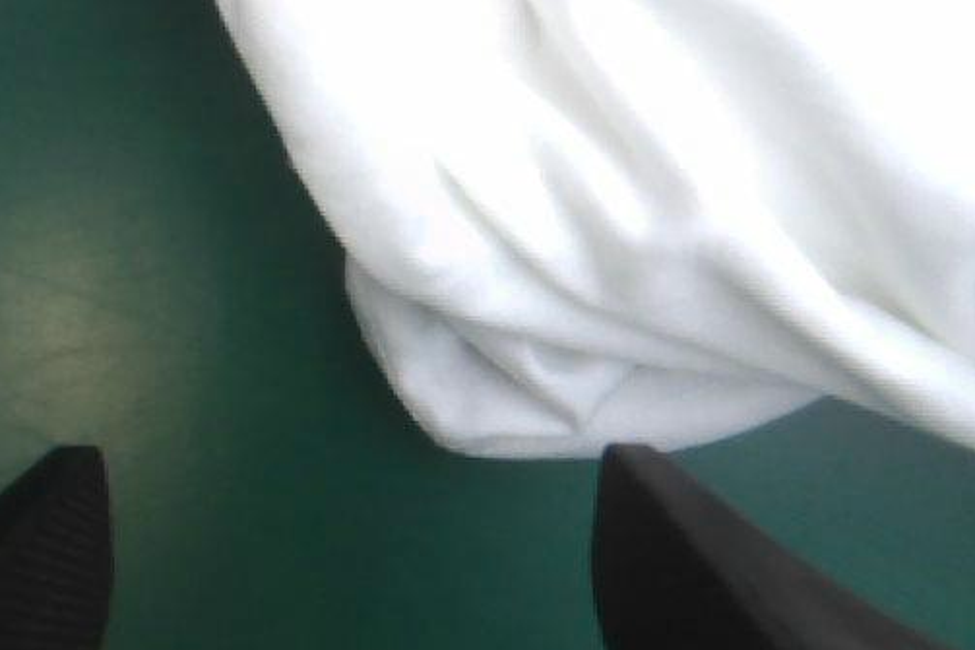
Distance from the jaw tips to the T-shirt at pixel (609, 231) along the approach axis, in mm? ~22 mm
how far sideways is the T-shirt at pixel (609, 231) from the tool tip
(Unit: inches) Right 1.3 in
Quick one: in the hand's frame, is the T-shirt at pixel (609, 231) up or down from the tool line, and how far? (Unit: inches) Up 1.2 in
